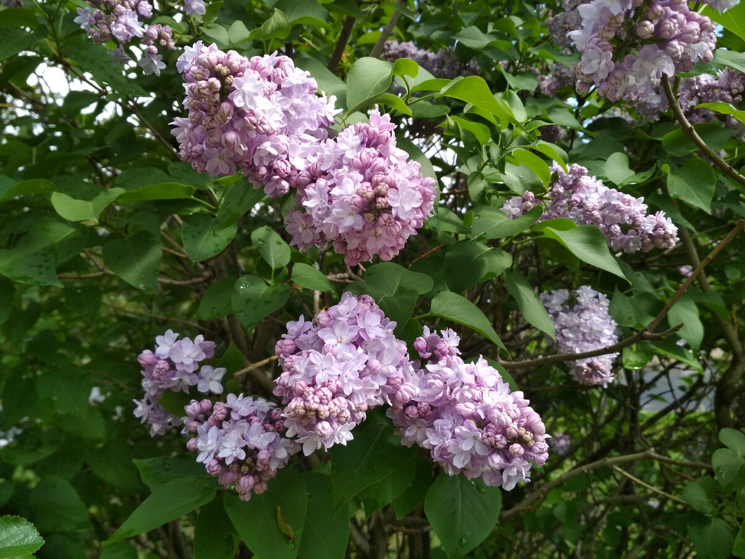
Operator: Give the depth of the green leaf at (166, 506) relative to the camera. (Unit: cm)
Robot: approximately 48.4 cm
